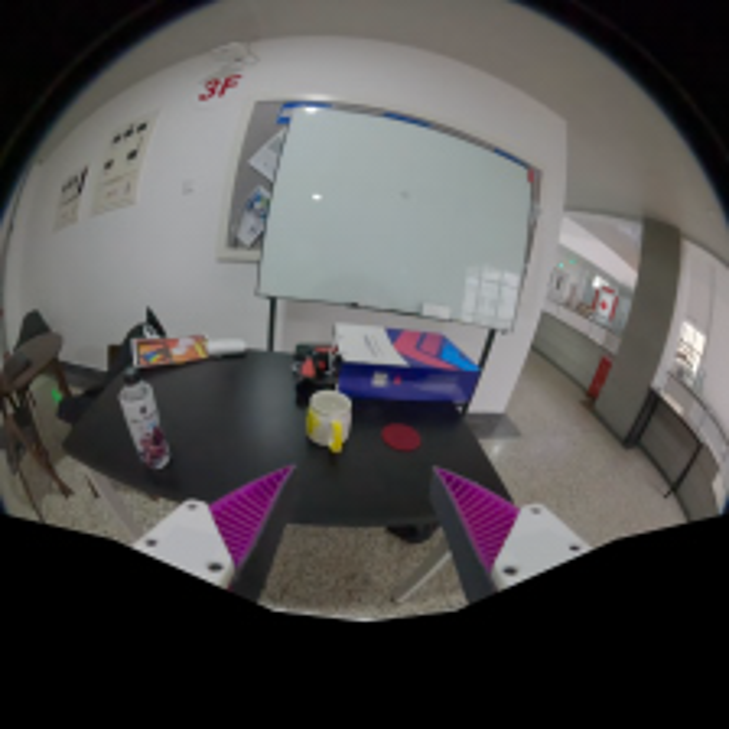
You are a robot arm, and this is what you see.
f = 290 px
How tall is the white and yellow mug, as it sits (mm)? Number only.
84
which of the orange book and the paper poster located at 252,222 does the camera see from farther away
paper poster
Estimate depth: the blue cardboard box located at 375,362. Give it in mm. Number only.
718
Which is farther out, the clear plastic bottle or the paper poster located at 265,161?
paper poster
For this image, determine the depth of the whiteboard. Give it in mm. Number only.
1041
